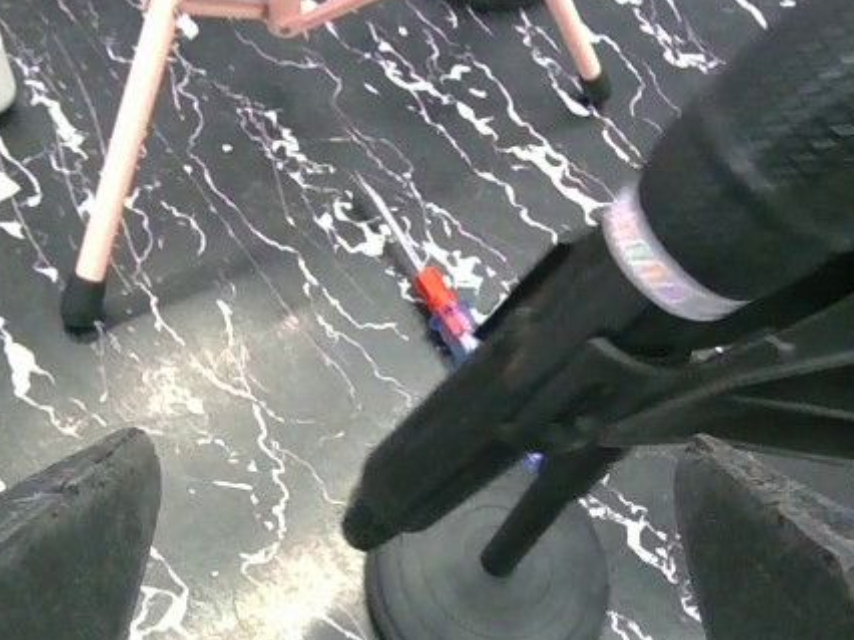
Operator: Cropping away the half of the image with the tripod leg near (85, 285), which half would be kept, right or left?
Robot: right
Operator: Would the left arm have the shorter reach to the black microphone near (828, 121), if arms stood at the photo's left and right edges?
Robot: no
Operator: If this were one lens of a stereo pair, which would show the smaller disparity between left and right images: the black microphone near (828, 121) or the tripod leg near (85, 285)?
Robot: the tripod leg
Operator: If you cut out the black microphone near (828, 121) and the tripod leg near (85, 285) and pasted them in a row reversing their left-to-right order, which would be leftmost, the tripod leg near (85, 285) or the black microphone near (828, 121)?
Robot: the black microphone
